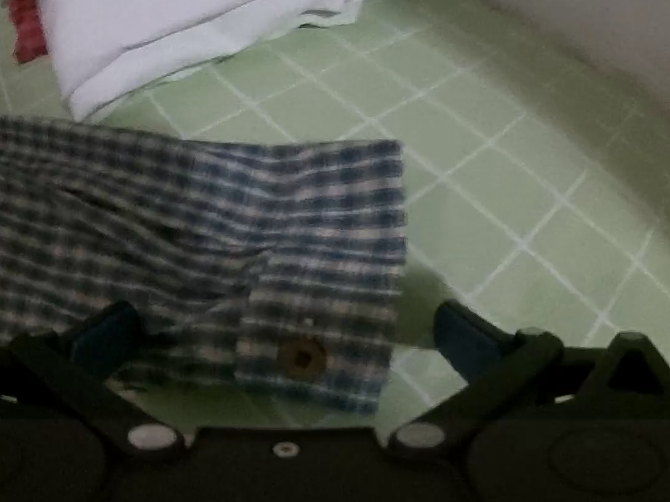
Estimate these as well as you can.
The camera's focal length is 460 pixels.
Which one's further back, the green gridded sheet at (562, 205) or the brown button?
green gridded sheet
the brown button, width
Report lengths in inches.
0.5
